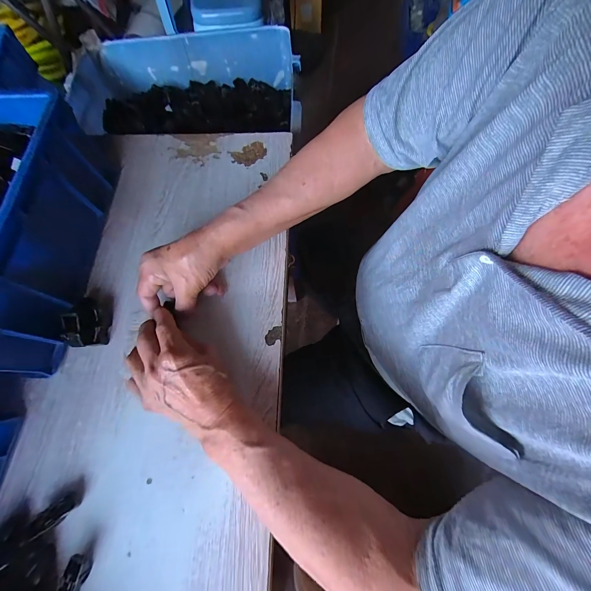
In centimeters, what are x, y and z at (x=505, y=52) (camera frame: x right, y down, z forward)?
(14.9, -17.1, 19.6)

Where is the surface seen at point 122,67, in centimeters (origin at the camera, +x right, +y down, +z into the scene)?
(-41.1, -54.3, 65.9)

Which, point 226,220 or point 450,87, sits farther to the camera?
point 226,220

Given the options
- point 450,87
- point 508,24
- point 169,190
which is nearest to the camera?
point 508,24

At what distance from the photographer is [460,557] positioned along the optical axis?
19.0cm

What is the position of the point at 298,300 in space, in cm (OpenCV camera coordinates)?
(1.4, 2.0, 116.4)

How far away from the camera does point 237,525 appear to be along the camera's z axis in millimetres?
294

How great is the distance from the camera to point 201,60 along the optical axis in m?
0.659

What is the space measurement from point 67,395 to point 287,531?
0.987 feet

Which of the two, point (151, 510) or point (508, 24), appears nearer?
point (508, 24)

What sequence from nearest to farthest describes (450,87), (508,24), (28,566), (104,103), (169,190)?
(508,24), (450,87), (28,566), (169,190), (104,103)

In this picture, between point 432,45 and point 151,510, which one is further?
point 151,510

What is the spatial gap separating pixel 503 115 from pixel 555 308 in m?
0.144

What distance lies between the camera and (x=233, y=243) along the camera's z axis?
0.319 m

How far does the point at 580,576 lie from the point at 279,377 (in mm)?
261

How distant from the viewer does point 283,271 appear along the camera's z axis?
1.257ft

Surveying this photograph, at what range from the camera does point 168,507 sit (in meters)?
0.301

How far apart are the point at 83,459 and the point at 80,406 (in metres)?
0.059

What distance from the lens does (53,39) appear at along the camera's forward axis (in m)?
1.052

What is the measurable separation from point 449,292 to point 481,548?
0.186m

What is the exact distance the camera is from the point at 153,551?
289 millimetres

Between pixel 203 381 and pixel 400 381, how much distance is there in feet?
0.827

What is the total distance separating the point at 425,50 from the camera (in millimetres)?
244
